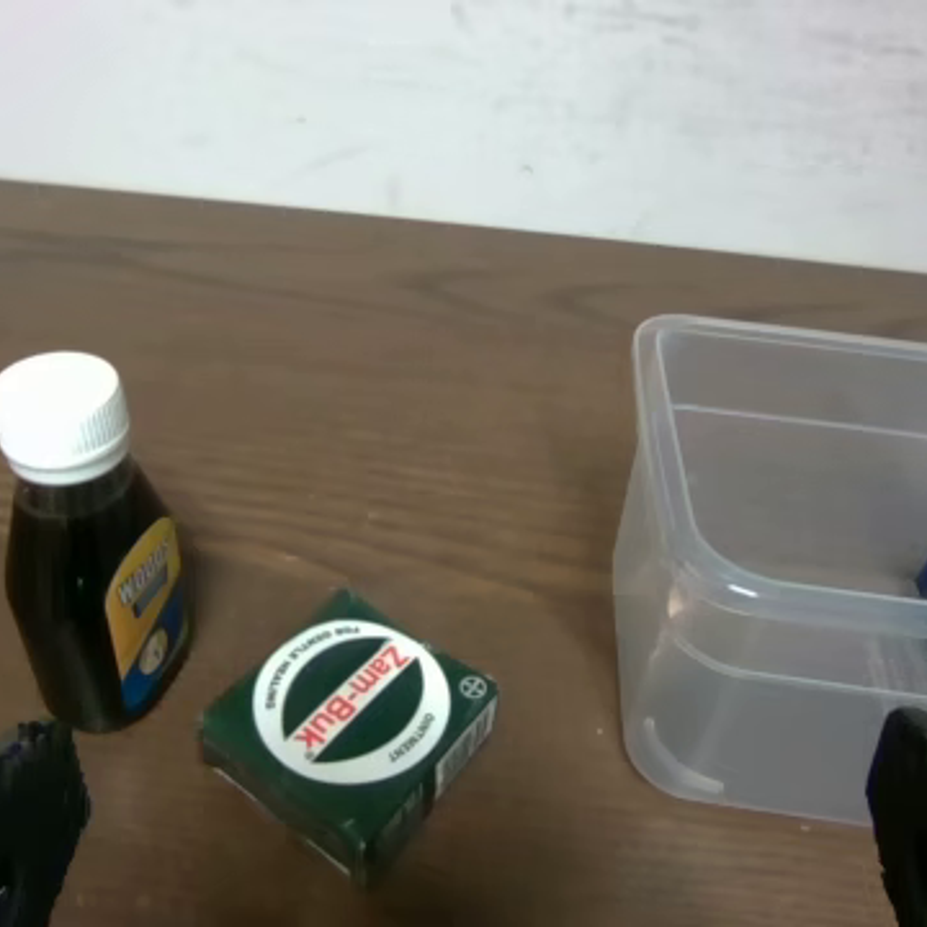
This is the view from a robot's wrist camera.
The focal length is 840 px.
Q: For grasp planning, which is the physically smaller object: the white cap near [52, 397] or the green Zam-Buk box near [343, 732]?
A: the white cap
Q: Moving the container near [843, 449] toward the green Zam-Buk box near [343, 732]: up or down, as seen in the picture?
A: down
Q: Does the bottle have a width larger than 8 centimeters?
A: no
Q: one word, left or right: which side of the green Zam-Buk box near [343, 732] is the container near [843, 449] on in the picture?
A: right
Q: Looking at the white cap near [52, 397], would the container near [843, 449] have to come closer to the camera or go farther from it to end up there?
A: closer
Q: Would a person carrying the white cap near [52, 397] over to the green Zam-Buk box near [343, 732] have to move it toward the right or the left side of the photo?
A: right
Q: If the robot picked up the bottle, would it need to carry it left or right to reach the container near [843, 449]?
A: right
